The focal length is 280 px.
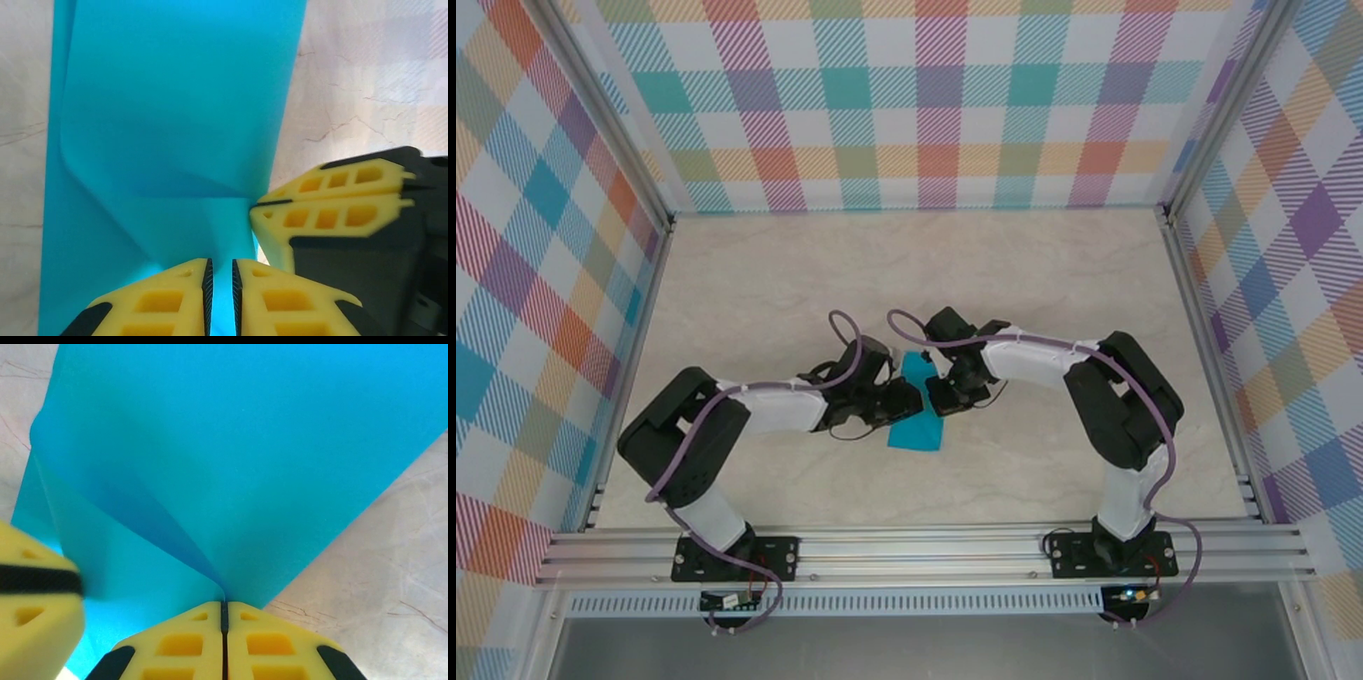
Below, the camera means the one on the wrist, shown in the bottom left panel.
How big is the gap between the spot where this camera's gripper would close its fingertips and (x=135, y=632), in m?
0.037

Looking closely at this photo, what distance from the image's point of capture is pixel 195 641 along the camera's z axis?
0.070 metres

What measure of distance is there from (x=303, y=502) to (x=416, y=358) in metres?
0.039

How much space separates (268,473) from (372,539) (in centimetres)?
3.3

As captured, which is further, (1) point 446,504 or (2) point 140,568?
(2) point 140,568

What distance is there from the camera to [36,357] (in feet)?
0.271

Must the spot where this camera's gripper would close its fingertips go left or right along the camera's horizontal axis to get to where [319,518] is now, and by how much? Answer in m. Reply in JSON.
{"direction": "right", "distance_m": 0.026}

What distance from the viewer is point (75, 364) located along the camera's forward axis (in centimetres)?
8.0

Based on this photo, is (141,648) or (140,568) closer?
(141,648)

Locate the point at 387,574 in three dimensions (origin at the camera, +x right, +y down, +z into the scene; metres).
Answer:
(0.046, 0.017, 0.075)

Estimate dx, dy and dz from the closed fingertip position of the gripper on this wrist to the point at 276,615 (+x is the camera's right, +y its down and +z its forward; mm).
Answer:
(17, -2, -4)

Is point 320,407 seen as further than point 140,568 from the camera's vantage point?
No

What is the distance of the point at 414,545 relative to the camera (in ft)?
0.232

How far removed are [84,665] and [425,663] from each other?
0.131m

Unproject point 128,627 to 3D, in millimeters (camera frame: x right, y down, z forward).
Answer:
(-35, 44, 105)

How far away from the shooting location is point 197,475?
8.0 cm

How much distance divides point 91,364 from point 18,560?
58mm

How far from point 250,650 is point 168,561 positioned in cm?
3.8

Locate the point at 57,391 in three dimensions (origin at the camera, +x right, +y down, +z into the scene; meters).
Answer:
(-0.051, -0.038, 0.084)

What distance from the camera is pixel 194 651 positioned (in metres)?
0.071

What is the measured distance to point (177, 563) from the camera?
91mm

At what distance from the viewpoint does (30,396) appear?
0.088 meters

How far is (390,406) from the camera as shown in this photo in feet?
0.204

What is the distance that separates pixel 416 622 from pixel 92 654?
0.399 feet
